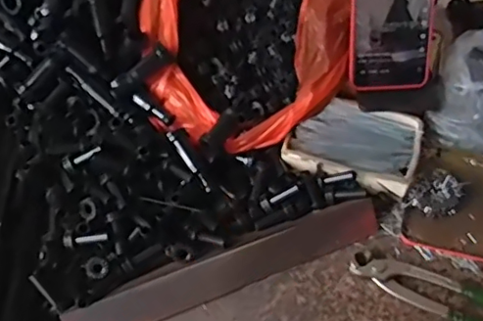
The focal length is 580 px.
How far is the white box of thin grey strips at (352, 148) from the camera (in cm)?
57.0
